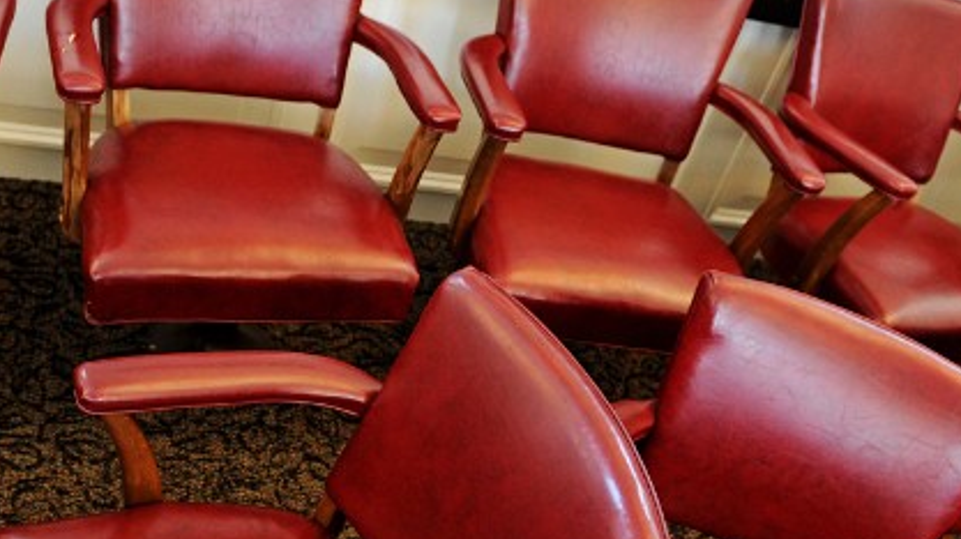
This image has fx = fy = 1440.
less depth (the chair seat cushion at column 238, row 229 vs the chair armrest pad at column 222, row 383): chair armrest pad
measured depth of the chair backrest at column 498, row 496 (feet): 5.1
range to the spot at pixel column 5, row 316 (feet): 8.3
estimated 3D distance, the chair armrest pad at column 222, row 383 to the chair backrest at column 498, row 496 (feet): 1.2
